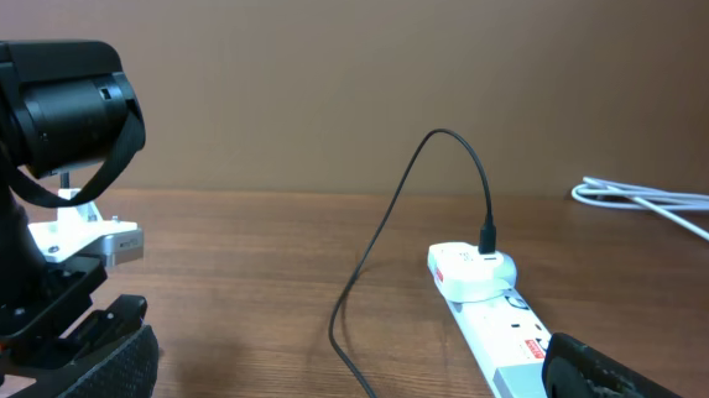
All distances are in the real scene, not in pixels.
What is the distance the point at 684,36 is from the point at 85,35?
81.8 cm

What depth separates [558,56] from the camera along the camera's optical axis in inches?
21.59

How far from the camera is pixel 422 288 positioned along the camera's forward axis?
421 millimetres

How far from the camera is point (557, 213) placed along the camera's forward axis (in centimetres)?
58.1

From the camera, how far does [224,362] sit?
0.33 metres

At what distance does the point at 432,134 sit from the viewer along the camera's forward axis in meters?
0.60

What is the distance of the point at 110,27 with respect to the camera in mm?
561

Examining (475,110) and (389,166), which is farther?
(389,166)

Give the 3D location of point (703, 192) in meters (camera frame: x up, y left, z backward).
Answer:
(0.011, -0.540, -0.619)

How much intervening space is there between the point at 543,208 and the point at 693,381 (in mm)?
313

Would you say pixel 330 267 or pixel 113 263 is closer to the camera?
pixel 113 263

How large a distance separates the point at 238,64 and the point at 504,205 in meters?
0.44

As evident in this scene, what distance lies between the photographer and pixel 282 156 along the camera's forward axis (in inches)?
24.81

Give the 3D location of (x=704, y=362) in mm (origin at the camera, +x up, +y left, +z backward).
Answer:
(-136, -290, -331)

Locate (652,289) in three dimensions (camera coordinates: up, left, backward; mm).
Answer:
(-96, -314, -419)

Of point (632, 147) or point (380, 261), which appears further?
point (632, 147)

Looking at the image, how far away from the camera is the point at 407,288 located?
1.380ft

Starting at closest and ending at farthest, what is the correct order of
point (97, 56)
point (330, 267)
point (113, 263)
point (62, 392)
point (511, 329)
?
point (62, 392) → point (97, 56) → point (113, 263) → point (511, 329) → point (330, 267)

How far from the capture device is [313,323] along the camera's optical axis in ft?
1.22

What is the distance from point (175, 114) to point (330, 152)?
24.5 centimetres

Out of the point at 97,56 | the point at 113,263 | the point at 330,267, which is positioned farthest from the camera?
the point at 330,267

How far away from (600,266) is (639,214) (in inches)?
7.22

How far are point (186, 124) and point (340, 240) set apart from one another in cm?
31.3
